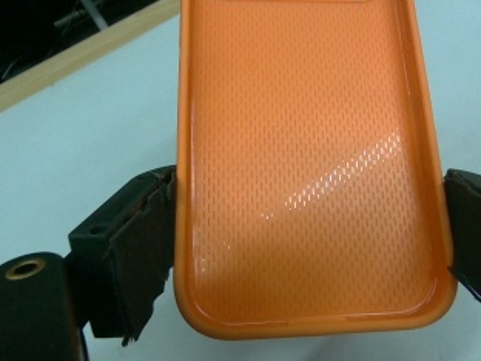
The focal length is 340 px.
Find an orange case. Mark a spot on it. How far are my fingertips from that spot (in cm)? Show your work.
Where the fingertips would meet: pixel (307, 198), depth ≈ 11.4 cm
Orange case: pixel (307, 162), depth ≈ 9.4 cm
Forward = object depth - fingertip depth = 9.4 - 11.4 = -2.0 cm
Right of the fingertips ≈ -0.2 cm
Down from the fingertips ≈ -1.1 cm
Total distance = √(forward² + right² + down²) = √((-2.0)² + (-0.2)² + (-1.1)²) = 2.3 cm
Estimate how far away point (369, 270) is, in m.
0.086
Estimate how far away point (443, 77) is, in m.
0.232
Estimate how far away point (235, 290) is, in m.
0.084
